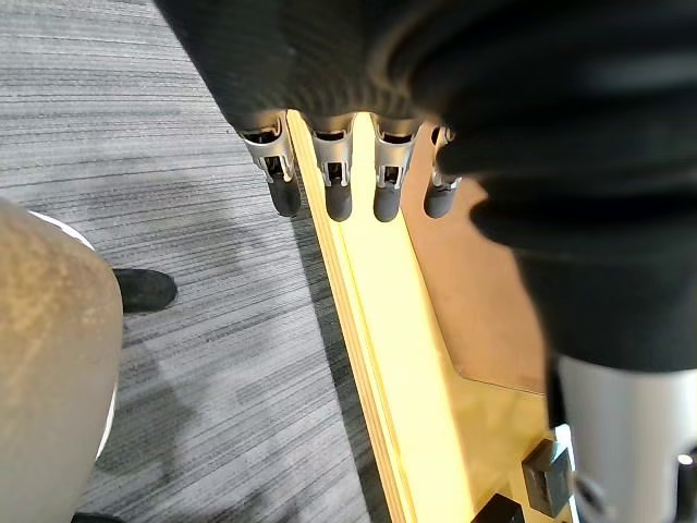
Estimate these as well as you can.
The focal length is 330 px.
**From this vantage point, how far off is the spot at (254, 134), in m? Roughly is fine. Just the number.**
0.11

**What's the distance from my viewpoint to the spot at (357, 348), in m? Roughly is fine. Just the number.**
0.51

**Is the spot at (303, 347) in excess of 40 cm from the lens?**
Yes

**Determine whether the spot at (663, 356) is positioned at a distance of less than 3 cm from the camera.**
No

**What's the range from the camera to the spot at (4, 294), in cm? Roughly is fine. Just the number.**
12

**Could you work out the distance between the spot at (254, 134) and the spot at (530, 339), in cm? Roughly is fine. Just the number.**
46

